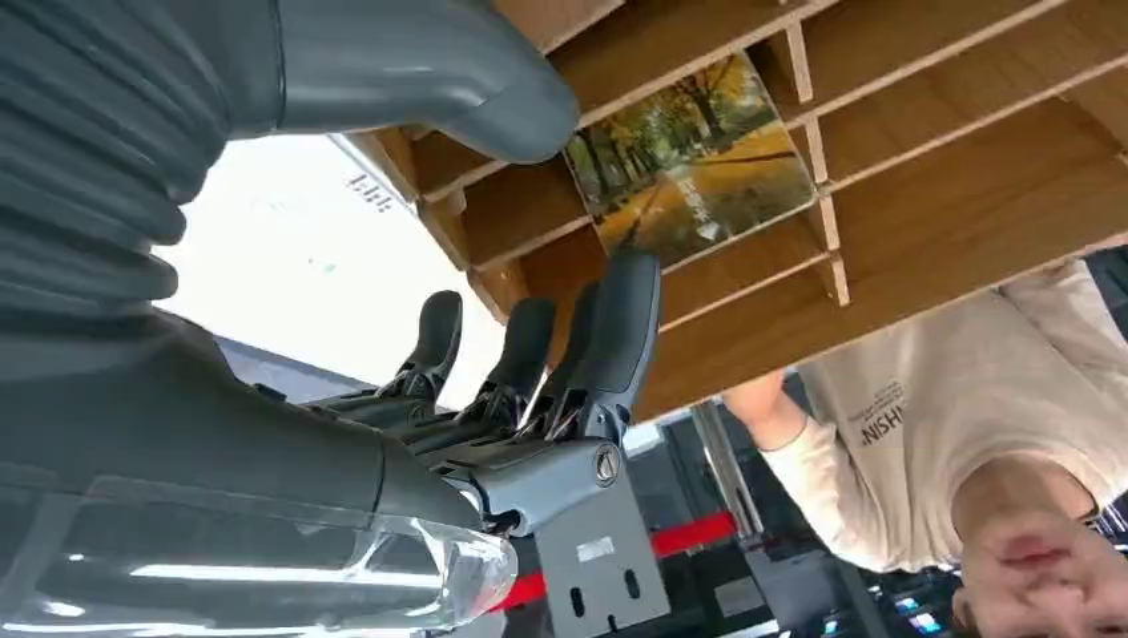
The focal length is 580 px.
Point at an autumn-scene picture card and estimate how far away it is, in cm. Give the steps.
Pixel: (693, 160)
Edge pixels: (591, 218), (783, 123)
Apparent size = sqrt((783 - 591)^2 + (218 - 123)^2) = 214 px
Actual size: about 5.6 cm
Depth = focal length * actual size / apparent size = 580 * 5.6 / 214 = 15.2 cm
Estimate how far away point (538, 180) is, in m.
0.178
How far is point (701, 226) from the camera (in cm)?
15.4
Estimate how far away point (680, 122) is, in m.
0.156
